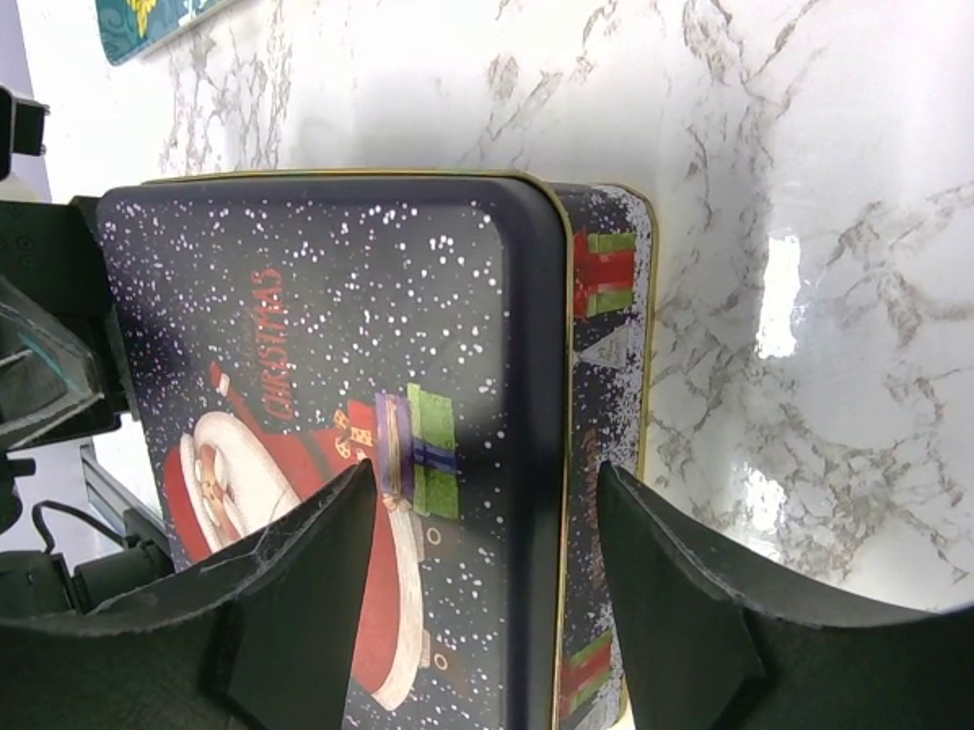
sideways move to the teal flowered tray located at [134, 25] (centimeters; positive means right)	-21.8
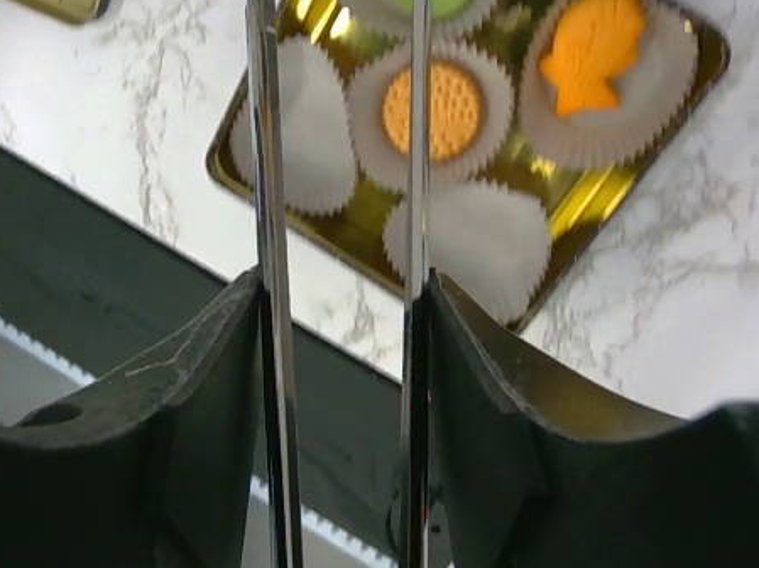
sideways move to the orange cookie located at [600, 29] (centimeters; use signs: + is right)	10.6
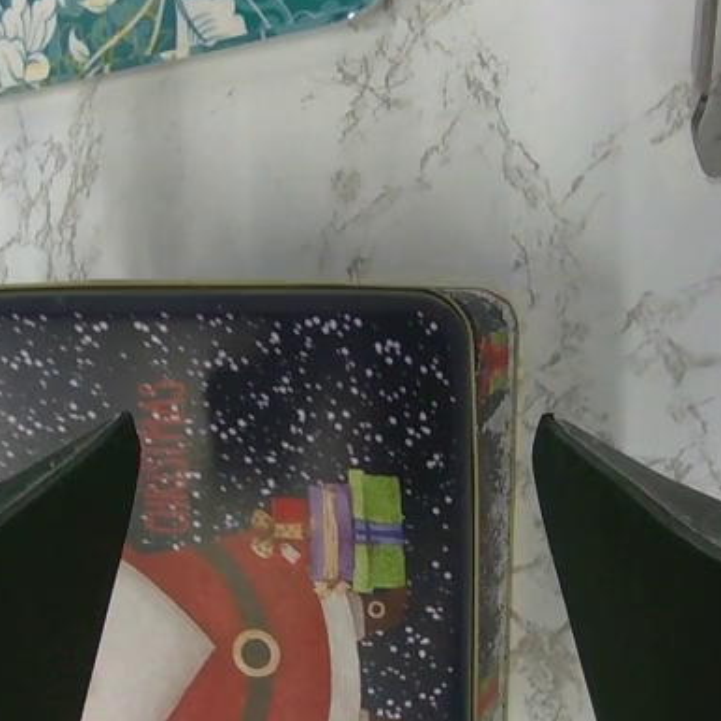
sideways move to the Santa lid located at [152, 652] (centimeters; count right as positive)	-5.0
